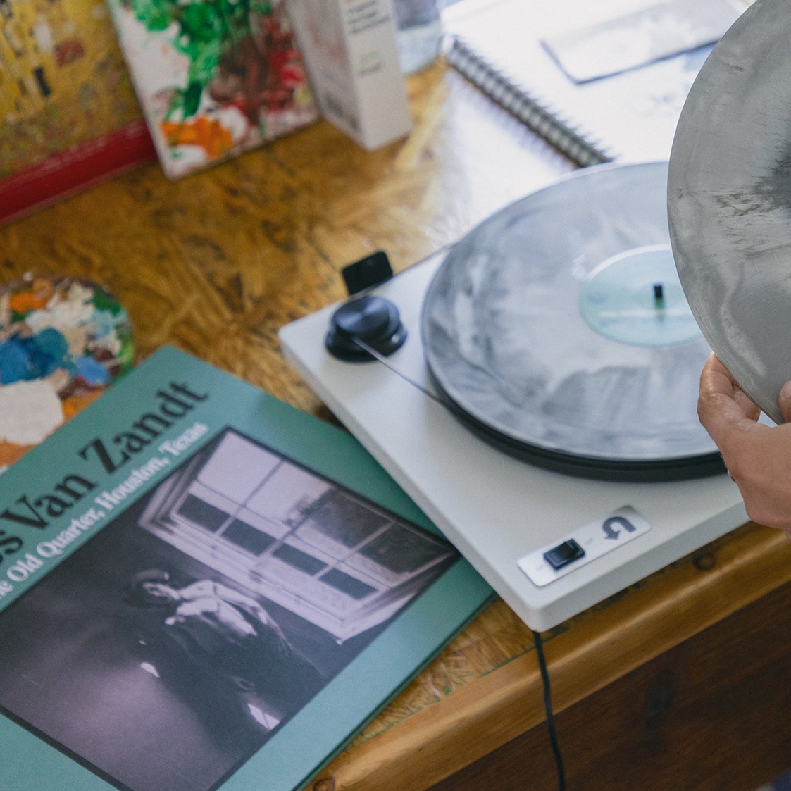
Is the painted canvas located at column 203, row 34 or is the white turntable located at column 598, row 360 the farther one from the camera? The painted canvas.
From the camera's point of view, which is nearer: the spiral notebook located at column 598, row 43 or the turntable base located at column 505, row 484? The turntable base.
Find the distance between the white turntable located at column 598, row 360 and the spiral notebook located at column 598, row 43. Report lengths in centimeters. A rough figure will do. 40 centimeters.
